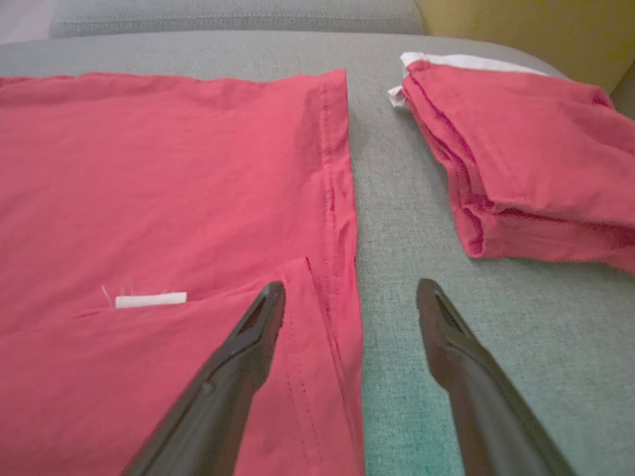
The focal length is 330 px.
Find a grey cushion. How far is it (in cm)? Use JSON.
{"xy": [84, 17], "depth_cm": 40.1}
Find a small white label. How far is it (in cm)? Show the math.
Pixel: (175, 298)
Opposite edges: (115, 302), (186, 297)
Size in the image = sqrt((186 - 115)^2 + (302 - 297)^2) = 71 px
True size: about 2.7 cm
Depth = focal length * true size / size in the image = 330 * 2.7 / 71 = 12.5 cm
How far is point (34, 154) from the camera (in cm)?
17.5
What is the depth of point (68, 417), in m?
0.11
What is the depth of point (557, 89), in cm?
20.4
